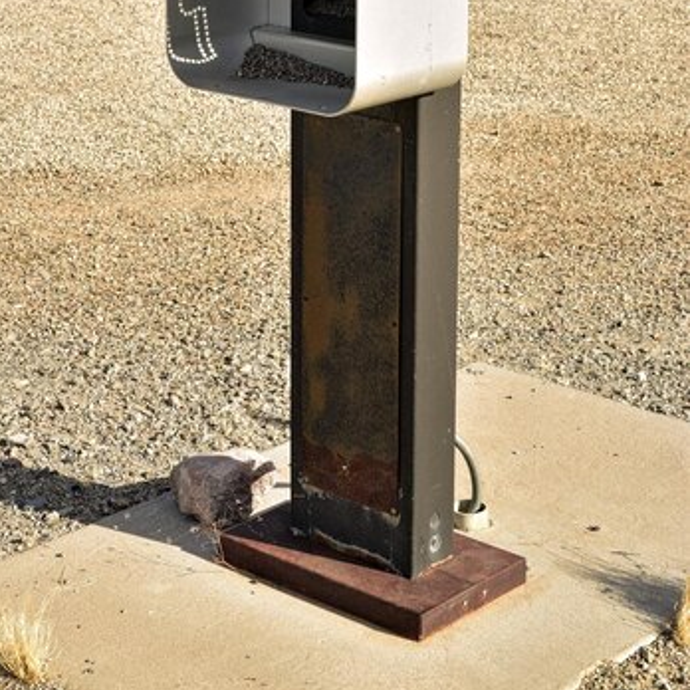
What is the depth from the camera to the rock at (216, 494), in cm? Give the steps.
Opposite edges: (171, 471), (275, 471)
True size across the view ≈ 27.3 cm
Size in pixels = 275 - 171 = 104 px
Focal length ≈ 2090 px
Depth = focal length × true size / size in pixels = 2090 × 27.3 / 104 = 548.6 cm
